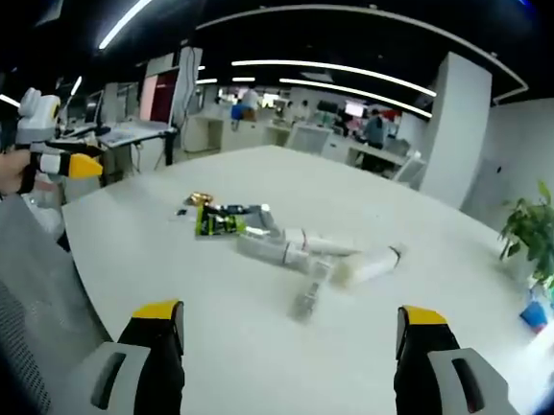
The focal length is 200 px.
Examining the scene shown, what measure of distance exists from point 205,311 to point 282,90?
5.937m

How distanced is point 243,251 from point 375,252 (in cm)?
22.8

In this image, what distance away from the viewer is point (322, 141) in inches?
75.26

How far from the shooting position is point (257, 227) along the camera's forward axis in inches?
15.58

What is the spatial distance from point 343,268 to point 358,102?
17.921 ft

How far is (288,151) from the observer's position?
3.745 feet

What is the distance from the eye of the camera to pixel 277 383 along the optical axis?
5.78 inches

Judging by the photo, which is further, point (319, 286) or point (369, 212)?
point (369, 212)

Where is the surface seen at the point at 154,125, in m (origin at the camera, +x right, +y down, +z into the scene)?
(-0.488, -0.330, 0.651)

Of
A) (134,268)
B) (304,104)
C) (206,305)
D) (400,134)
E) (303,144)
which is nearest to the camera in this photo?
(206,305)

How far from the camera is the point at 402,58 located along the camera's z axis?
254.4cm

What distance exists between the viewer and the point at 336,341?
0.655 ft

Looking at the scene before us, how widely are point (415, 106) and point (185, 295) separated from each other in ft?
19.007

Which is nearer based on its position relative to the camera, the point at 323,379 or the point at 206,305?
the point at 323,379

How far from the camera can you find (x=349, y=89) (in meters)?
4.421

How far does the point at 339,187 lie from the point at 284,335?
23.26 inches

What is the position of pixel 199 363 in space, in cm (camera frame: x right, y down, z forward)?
(-8.2, 16.1, 15.2)

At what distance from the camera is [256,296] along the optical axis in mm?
251

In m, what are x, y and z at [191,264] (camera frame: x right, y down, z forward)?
(-0.131, 0.086, 0.283)

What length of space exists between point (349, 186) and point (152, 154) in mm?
1818

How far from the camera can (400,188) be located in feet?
2.938

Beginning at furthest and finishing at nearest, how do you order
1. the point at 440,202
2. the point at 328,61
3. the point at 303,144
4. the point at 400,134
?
the point at 400,134, the point at 328,61, the point at 303,144, the point at 440,202

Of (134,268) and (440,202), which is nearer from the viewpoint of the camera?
(134,268)
